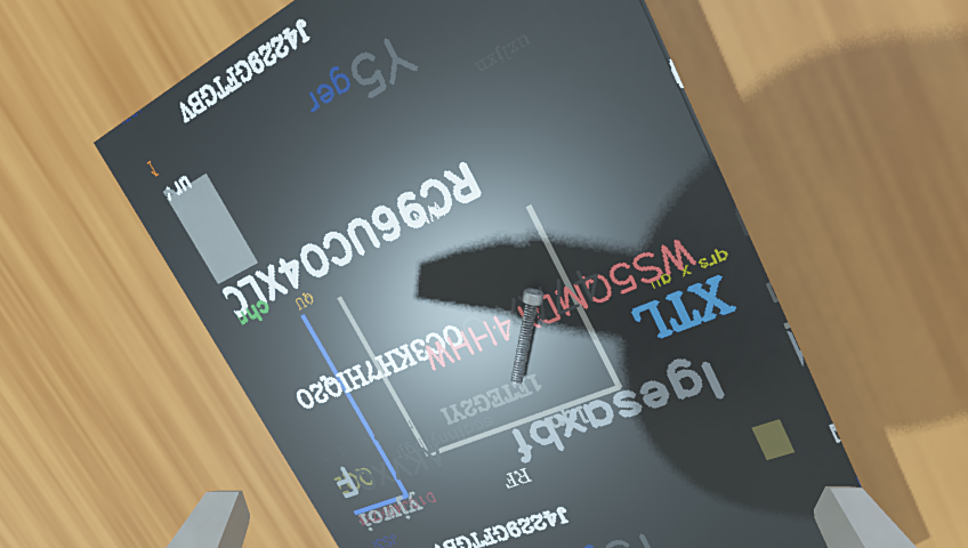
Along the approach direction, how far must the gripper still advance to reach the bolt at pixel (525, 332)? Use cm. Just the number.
4.6
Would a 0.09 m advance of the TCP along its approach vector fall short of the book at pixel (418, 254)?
nope
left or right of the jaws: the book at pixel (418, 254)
left
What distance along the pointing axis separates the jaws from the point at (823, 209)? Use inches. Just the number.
2.6
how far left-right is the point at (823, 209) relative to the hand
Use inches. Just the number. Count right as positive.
2.9
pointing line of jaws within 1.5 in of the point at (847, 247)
nope
